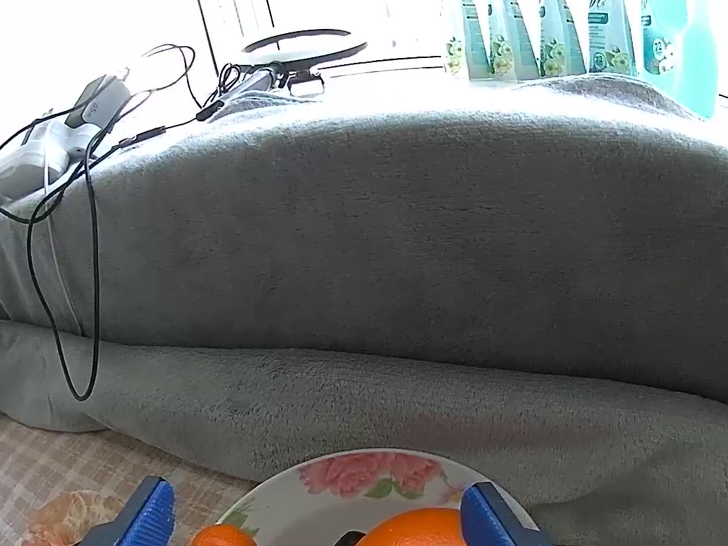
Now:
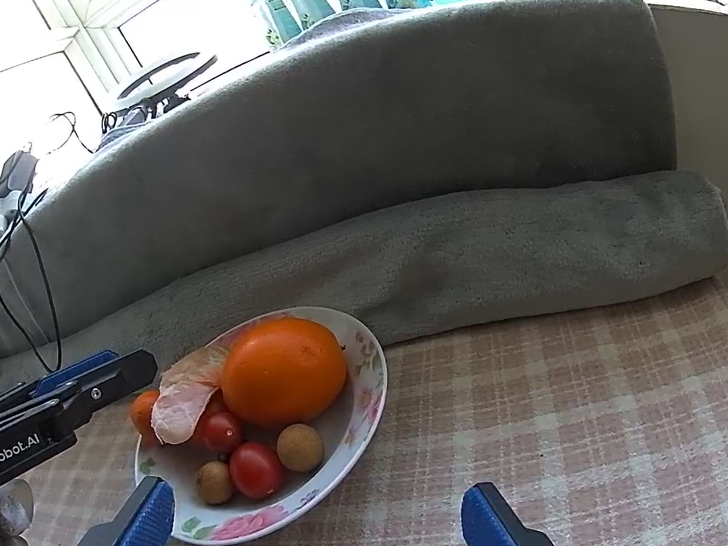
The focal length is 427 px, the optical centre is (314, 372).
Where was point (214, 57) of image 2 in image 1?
[364, 44]
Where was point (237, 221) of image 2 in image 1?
[416, 314]
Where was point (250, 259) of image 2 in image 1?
[412, 372]
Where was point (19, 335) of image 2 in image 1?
[42, 309]
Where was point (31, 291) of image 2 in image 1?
[74, 270]
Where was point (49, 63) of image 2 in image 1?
out of view
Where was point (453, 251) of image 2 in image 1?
[668, 476]
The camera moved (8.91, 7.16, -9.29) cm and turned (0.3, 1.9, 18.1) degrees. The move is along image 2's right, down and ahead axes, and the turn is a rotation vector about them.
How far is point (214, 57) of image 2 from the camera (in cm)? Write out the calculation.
Same point in image 1: (364, 44)
Lens distortion: too large to triangulate
Estimated depth ≈ 62.5 cm
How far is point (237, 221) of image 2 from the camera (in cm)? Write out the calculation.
Same point in image 1: (416, 314)
Lens distortion: too large to triangulate
Estimated depth ≈ 29.8 cm
